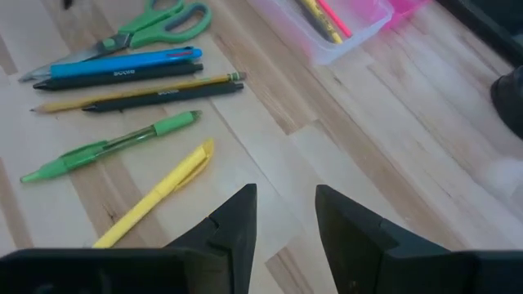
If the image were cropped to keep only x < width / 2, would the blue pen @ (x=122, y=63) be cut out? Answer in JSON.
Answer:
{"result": "no"}
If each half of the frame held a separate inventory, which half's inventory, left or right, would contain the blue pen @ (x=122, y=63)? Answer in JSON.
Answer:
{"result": "left"}
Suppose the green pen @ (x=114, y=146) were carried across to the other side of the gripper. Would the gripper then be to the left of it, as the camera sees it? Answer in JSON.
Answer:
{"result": "yes"}
